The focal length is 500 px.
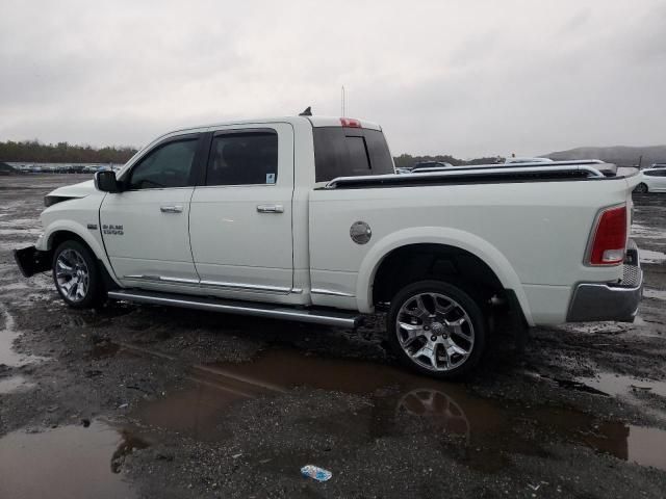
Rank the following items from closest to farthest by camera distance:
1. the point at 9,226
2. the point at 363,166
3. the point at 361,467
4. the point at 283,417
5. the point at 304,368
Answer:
1. the point at 361,467
2. the point at 283,417
3. the point at 304,368
4. the point at 363,166
5. the point at 9,226

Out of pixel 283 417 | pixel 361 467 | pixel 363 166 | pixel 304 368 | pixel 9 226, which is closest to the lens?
pixel 361 467

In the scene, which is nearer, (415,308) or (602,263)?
(602,263)

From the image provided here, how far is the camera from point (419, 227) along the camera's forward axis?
377 centimetres

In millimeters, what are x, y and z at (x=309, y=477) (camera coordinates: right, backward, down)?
(-129, -2770, 1259)

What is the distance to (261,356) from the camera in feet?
14.9

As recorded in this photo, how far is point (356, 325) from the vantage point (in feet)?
13.3

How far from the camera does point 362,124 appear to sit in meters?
5.16

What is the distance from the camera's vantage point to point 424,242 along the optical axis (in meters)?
3.79

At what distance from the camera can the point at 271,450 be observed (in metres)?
3.04

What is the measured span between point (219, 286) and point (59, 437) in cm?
190

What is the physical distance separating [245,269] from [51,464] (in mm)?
2141

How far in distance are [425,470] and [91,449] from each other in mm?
2018

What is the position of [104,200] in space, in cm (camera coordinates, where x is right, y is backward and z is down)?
(-246, -541, -53)

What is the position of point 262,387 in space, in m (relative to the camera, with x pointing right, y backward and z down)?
(-0.55, -3.91, 1.07)

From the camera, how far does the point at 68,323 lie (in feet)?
17.8

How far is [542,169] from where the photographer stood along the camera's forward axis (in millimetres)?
3406

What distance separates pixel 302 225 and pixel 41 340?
2.93m

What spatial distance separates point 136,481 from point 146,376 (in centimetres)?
142

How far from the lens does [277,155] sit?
447 cm

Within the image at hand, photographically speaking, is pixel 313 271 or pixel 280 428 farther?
pixel 313 271

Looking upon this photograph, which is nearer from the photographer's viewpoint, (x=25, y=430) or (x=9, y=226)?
(x=25, y=430)

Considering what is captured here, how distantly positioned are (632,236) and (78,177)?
1850 inches
